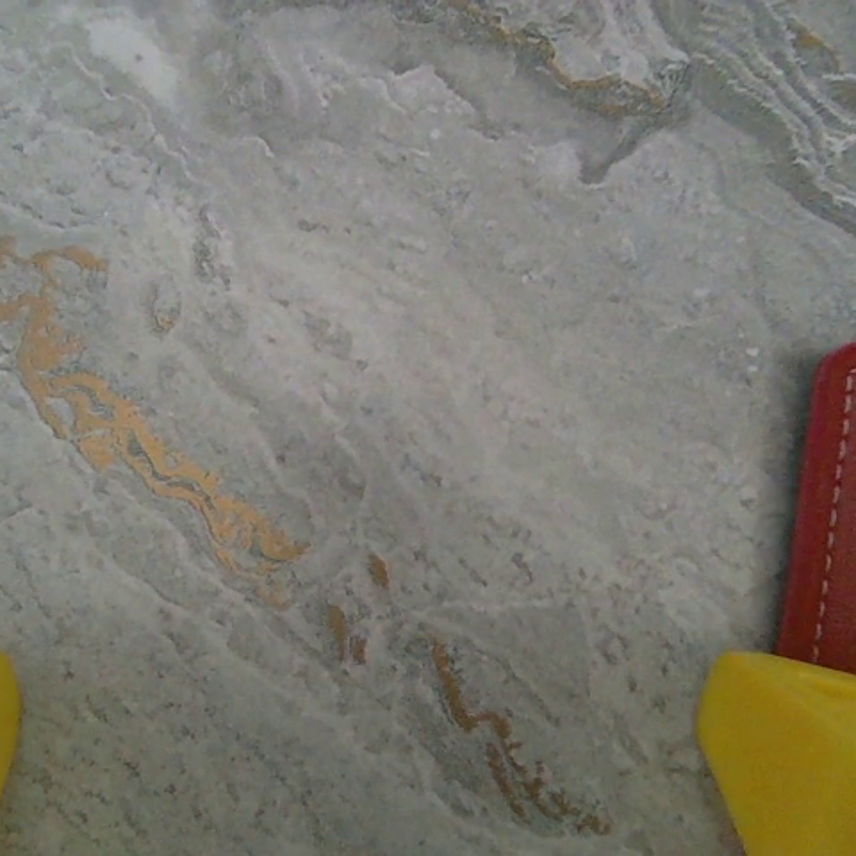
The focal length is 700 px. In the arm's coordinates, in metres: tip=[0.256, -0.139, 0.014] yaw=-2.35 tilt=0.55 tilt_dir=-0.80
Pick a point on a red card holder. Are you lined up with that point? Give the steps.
Red card holder: at (849, 598)
Going straight down, the gripper lands at: (362, 689)
Gap right in the picture ≈ 0.062 m
Gap up in the picture ≈ 0.012 m
Picture right, in the arm's axes = (cos(yaw), sin(yaw)) = (cos(-2.35), sin(-2.35)) = (-0.703, -0.711)
Picture up, in the arm's axes = (-sin(yaw), cos(yaw)) = (0.711, -0.703)
Move = gap right * picture right + gap up * picture up = 0.062 * (-0.703, -0.711) + 0.012 * (0.711, -0.703) = (-0.035, -0.053) m
New position = tip + move = (0.256, -0.139) + (-0.035, -0.053) = (0.221, -0.192) m
Length of the move = sqrt((-0.035)^2 + (-0.053)^2) = 0.064 m
Lined up (within 0.02 m)? 0.064 >= 0.02, so no
